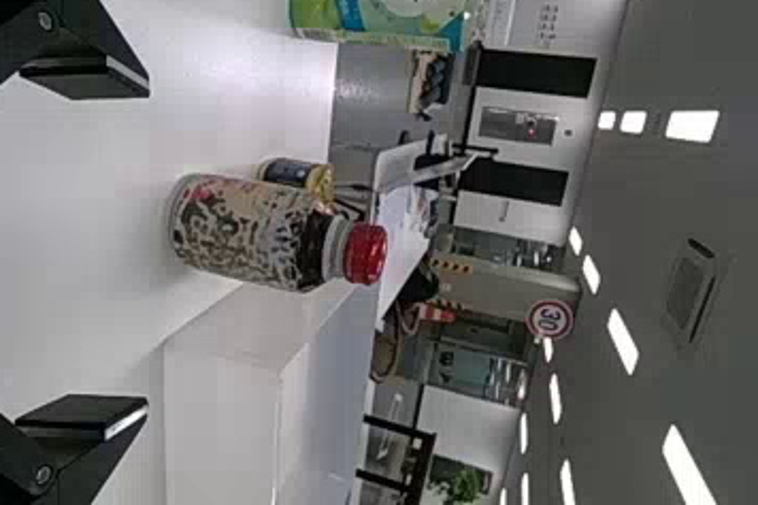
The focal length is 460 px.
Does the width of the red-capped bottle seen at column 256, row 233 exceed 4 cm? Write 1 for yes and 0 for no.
1
